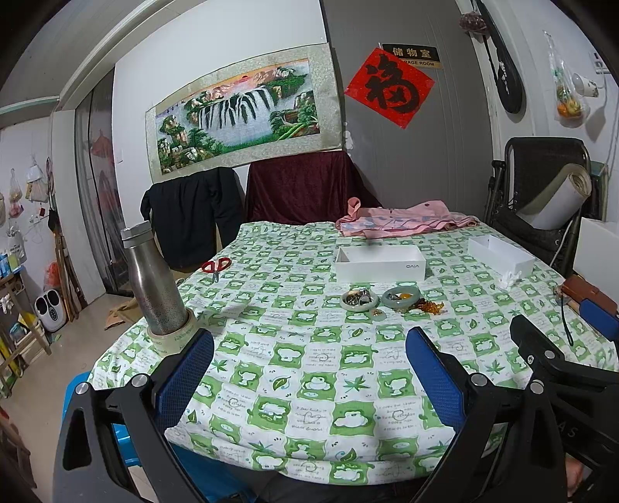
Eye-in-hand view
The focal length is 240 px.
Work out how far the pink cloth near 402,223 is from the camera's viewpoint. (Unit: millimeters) 771 mm
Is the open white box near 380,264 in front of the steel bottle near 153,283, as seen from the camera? No
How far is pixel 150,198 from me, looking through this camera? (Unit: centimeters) 100.2 cm
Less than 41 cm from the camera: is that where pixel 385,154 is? No
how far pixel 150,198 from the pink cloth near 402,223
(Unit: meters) 1.187 m
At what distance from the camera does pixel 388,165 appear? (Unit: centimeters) 100.7 cm
